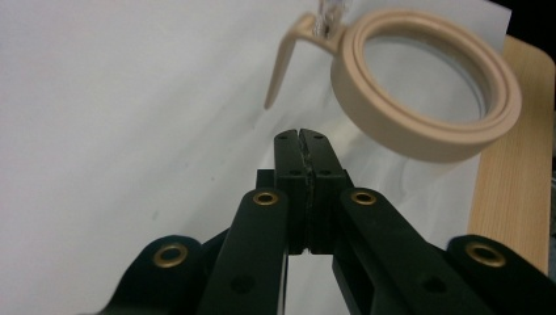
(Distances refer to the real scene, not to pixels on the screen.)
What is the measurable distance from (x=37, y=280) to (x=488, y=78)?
9.31 inches

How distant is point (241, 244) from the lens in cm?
6.0

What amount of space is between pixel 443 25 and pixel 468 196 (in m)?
0.127

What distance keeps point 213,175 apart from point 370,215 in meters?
0.131

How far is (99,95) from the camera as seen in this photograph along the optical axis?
0.200 m

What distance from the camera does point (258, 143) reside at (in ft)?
0.657

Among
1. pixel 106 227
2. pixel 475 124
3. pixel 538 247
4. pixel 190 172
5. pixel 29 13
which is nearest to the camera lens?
pixel 475 124

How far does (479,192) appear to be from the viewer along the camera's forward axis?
0.725 feet

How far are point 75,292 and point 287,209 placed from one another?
0.442 feet

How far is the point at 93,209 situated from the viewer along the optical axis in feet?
0.529

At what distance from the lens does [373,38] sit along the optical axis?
13.5 centimetres

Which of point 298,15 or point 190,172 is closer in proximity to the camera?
point 190,172

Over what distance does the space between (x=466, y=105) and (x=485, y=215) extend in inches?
3.94

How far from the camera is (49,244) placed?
14.9cm

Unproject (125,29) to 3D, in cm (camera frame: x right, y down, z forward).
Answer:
(-12.8, -10.7, 23.6)

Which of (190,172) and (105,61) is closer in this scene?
(190,172)

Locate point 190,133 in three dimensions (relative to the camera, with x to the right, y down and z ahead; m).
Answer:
(-0.060, -0.017, 0.196)

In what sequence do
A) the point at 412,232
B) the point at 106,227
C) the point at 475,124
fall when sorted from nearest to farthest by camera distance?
the point at 412,232 < the point at 475,124 < the point at 106,227

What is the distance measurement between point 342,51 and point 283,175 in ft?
0.220

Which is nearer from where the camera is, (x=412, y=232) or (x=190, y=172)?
(x=412, y=232)

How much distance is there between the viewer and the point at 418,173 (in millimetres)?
209

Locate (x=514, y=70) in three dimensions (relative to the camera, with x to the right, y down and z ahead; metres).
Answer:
(0.255, -0.094, 0.305)

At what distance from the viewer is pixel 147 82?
8.36 inches
